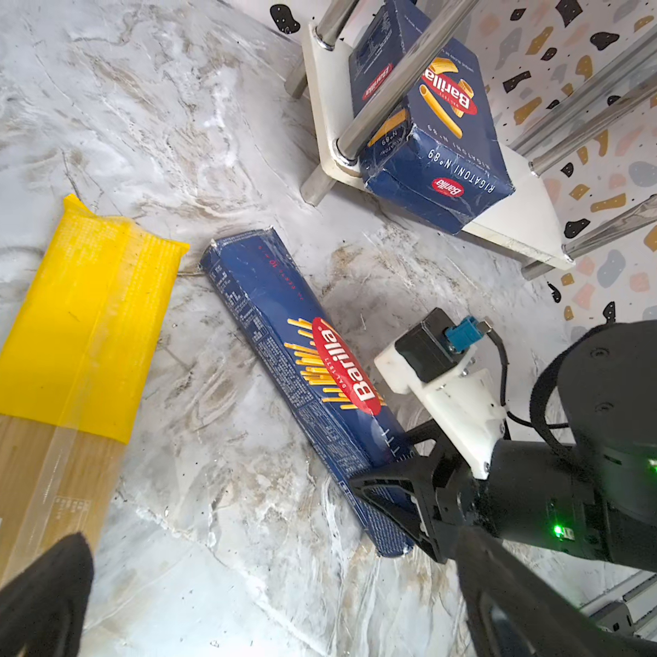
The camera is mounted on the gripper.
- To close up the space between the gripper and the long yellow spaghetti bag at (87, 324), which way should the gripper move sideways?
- left
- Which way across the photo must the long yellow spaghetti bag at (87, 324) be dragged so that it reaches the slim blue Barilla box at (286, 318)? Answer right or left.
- right
